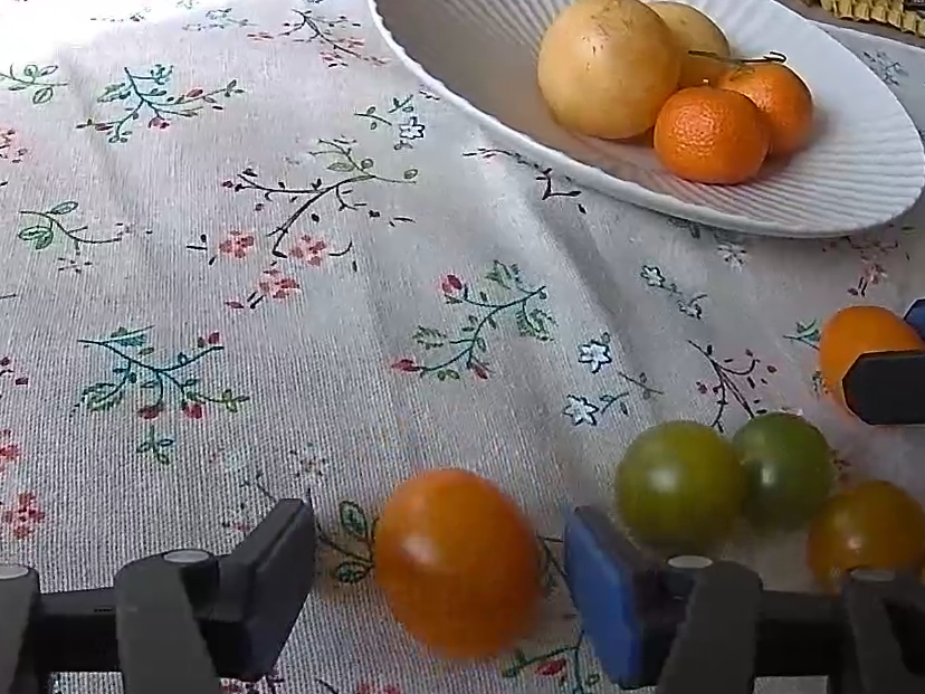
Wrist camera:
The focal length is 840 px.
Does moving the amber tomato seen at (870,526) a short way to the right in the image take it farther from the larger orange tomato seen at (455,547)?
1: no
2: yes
2
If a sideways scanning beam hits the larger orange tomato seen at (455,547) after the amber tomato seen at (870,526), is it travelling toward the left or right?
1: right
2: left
2
